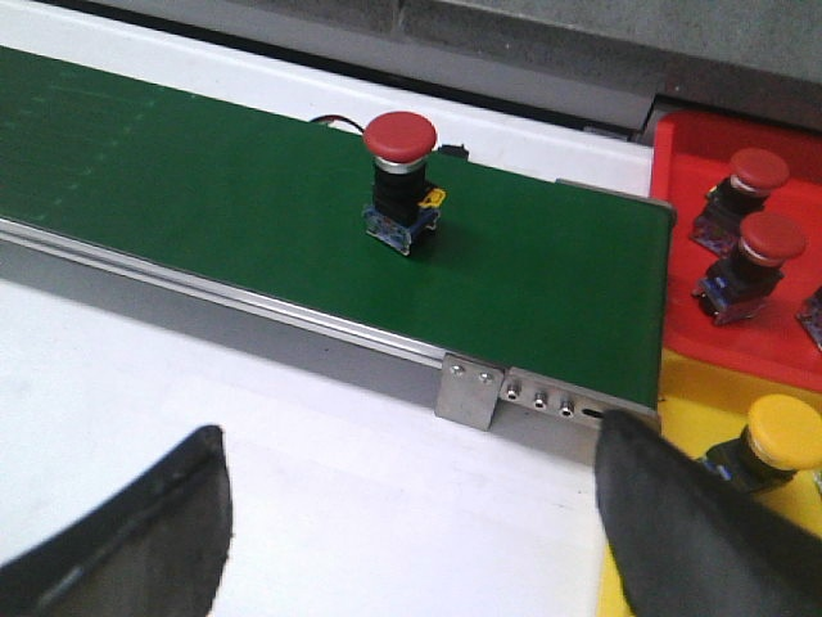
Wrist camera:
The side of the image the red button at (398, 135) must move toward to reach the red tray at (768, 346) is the right.
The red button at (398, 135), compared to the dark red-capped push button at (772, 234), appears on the left side in the image.
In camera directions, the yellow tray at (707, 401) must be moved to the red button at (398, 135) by 19.0 cm to the left, 14.8 cm up and 6.6 cm back.
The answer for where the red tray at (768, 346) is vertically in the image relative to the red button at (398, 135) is down.
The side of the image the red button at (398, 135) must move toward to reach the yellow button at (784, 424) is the right.
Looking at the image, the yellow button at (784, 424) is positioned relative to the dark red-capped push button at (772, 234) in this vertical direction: down.
